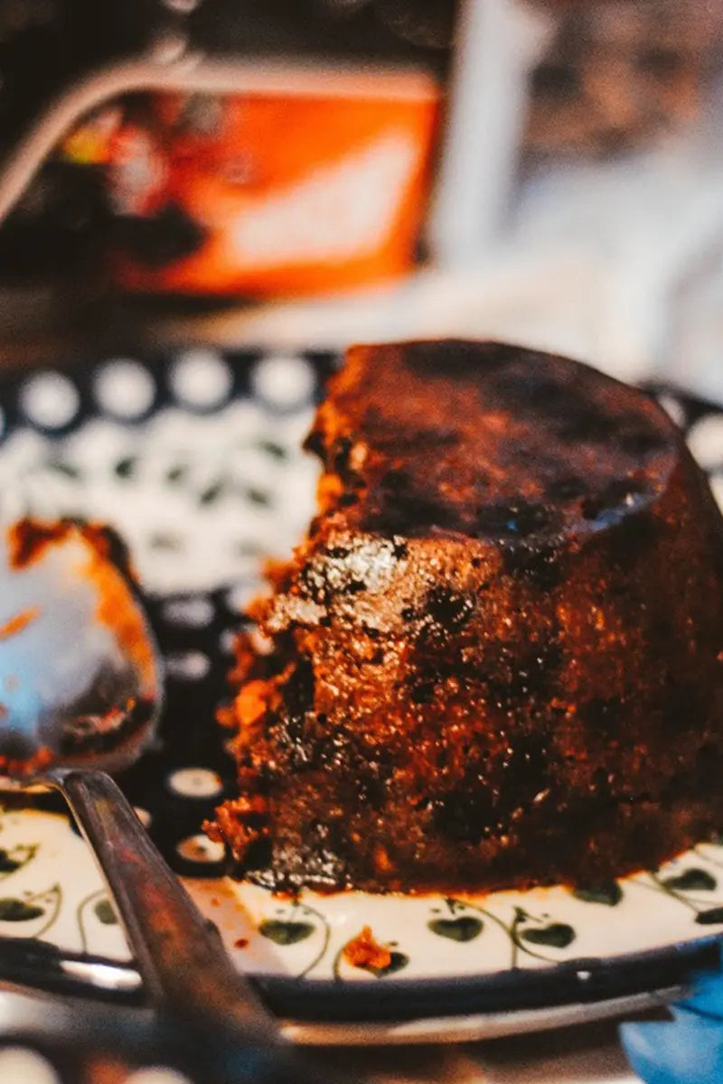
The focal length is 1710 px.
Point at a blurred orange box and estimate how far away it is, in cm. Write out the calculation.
Pixel: (278, 180)
Edge pixels: (123, 212), (431, 147)
Apparent size = sqrt((431 - 123)**2 + (212 - 147)**2) = 315 px
Actual size ~ 10.5 cm
Distance = focal length * actual size / apparent size = 1710 * 10.5 / 315 = 57.0 cm
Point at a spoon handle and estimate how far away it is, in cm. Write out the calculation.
Pixel: (161, 914)
Edge pixels: (67, 769), (248, 1041)
Apparent size = sqrt((248 - 67)**2 + (1041 - 769)**2) = 327 px
Actual size ~ 5.7 cm
Distance = focal length * actual size / apparent size = 1710 * 5.7 / 327 = 29.8 cm
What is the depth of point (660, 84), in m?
0.732
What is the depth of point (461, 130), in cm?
60.1
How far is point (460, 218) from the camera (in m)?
0.628
